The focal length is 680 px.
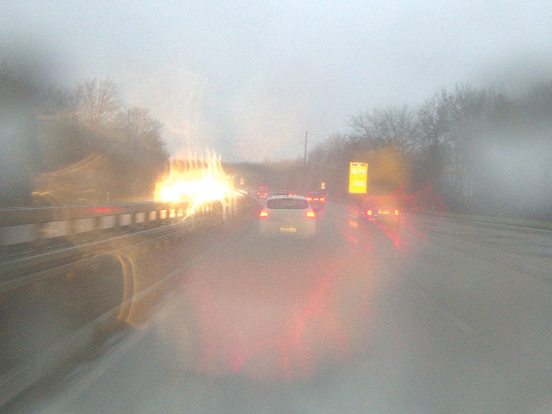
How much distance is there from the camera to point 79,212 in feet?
33.6

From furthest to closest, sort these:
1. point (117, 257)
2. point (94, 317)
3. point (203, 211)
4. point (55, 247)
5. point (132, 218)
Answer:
1. point (203, 211)
2. point (132, 218)
3. point (117, 257)
4. point (55, 247)
5. point (94, 317)

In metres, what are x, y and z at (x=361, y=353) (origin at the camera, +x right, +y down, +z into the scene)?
(0.84, 1.36, 6.66)

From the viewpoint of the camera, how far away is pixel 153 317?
876cm

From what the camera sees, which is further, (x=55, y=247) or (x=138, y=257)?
(x=138, y=257)

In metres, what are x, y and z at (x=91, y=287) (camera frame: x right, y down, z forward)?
(-2.74, 1.14, 10.36)

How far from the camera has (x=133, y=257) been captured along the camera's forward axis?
14666 millimetres

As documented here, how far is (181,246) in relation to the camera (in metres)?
19.0

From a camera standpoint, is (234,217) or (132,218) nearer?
(132,218)

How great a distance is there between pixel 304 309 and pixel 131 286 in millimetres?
8235

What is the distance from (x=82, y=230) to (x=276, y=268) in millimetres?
8422

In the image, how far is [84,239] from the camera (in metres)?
11.9

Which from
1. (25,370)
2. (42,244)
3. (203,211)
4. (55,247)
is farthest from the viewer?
(203,211)

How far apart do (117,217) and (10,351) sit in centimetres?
717

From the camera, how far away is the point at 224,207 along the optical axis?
3342 centimetres

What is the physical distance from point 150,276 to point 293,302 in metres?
7.04

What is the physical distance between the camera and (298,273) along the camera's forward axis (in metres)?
18.6

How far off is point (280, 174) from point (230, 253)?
8.12 feet

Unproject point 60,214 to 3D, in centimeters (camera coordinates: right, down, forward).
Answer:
(-284, 9, 921)

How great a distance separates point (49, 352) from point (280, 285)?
40.5 ft

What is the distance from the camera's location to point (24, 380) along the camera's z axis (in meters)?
5.60

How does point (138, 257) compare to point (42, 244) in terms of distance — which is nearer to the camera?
point (42, 244)

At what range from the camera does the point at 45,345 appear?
21.8 feet
